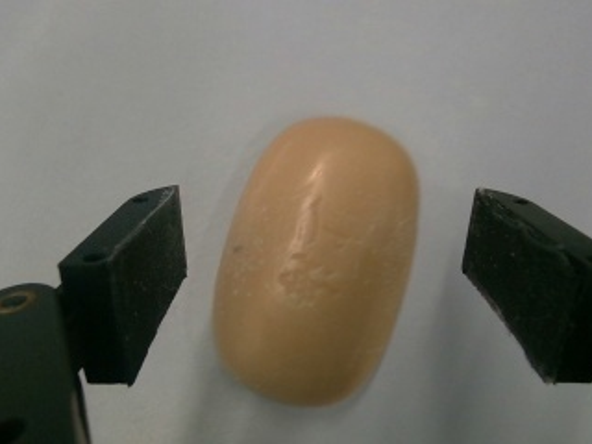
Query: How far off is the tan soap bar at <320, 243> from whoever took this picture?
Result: About 11.7 centimeters.
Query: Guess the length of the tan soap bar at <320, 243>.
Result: About 8.9 centimeters.
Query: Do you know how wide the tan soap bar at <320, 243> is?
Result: About 5.5 centimeters.
